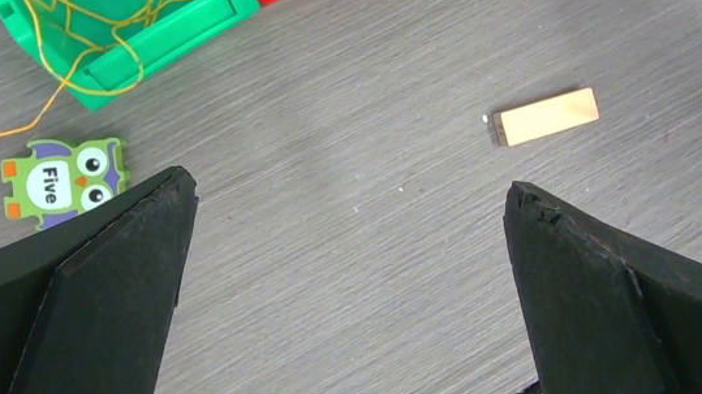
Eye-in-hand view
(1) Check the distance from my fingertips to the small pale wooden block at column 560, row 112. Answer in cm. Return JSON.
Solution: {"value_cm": 29.8}
